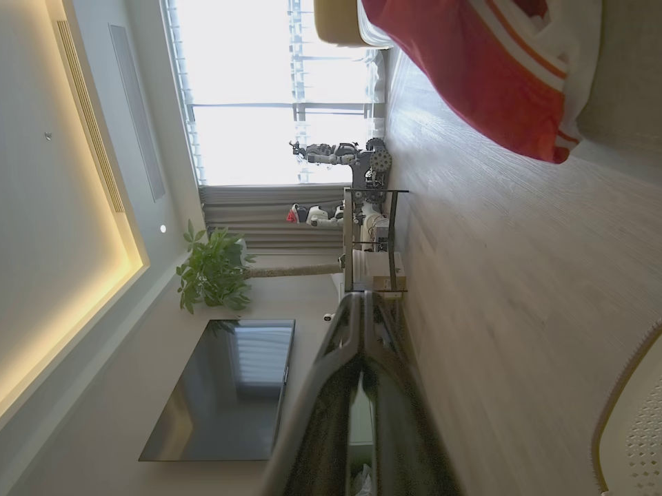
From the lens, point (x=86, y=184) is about 3.19 metres away.
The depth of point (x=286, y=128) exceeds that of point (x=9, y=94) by 1.38 metres.
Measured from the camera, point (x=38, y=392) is 2.47 metres away.
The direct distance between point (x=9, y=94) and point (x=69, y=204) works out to 0.88 metres.
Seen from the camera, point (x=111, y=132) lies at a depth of 3.32 metres.
